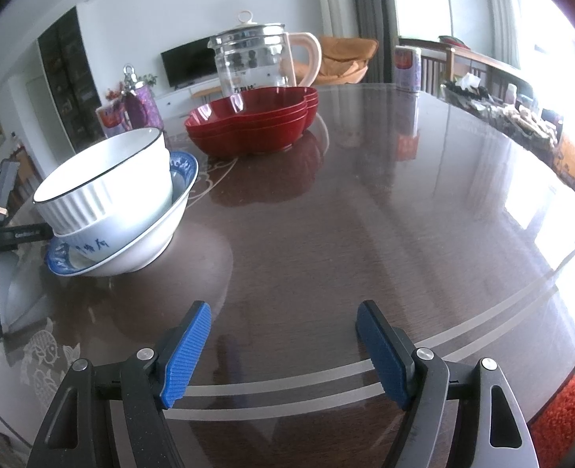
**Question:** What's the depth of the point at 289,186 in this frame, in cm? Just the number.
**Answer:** 22.4

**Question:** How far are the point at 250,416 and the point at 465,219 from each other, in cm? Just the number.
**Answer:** 20.6

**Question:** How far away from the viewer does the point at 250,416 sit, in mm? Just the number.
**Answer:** 92

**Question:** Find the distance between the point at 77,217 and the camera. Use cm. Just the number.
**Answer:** 10.3

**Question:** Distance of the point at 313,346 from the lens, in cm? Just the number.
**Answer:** 11.6

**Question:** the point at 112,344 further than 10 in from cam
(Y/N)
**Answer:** N

